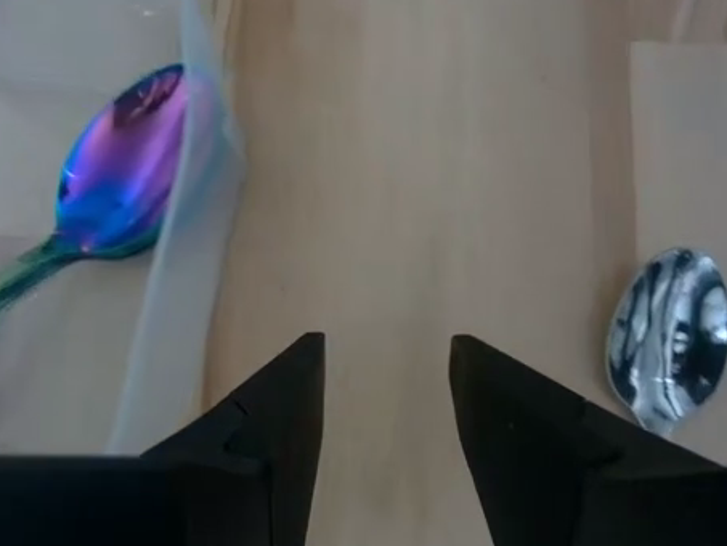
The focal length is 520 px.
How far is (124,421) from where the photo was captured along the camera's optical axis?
6.37 inches

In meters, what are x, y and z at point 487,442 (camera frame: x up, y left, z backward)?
(-0.028, -0.021, -0.087)

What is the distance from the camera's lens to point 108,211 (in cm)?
15.2

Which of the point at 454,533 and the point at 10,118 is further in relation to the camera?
the point at 10,118

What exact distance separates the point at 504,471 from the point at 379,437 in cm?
8.3

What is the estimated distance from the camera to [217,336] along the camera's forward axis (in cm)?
16.6

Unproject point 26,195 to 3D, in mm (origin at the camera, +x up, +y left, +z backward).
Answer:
(27, 118, -177)

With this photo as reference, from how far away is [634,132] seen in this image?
0.578ft

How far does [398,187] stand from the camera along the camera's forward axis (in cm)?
17.5

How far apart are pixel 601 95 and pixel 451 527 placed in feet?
0.489

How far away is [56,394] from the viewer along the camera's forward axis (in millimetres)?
164

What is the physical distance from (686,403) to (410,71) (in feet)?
0.448

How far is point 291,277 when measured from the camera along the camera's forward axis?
170mm

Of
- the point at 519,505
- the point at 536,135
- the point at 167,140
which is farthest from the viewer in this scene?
the point at 536,135

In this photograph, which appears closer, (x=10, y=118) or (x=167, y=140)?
(x=167, y=140)

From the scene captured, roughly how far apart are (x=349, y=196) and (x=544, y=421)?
118mm

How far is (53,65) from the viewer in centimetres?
18.6

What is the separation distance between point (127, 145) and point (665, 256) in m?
0.162

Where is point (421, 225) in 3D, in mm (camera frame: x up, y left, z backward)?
(16, -19, -172)

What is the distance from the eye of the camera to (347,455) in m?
0.159

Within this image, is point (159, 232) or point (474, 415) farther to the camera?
point (159, 232)

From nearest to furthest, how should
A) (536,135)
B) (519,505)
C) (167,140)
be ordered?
(519,505), (167,140), (536,135)

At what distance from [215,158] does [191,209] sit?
1.8 centimetres
